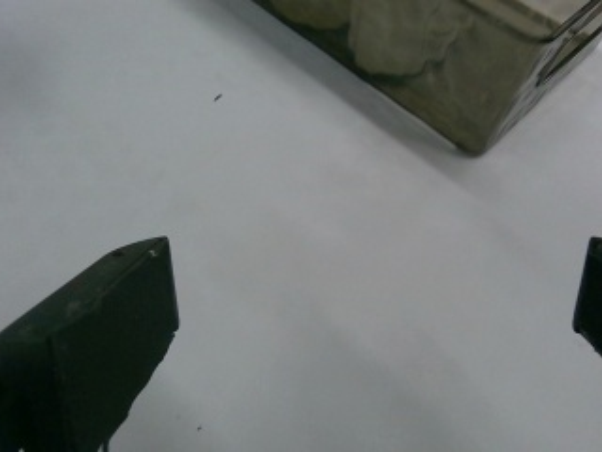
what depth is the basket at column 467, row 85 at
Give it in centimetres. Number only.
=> 18.9
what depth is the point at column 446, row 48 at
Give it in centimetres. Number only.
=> 18.4
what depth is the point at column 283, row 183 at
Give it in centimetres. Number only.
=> 21.6
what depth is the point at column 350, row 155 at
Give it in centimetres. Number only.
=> 22.3
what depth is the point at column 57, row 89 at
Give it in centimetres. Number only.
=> 25.4
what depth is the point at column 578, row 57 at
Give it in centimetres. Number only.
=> 22.5
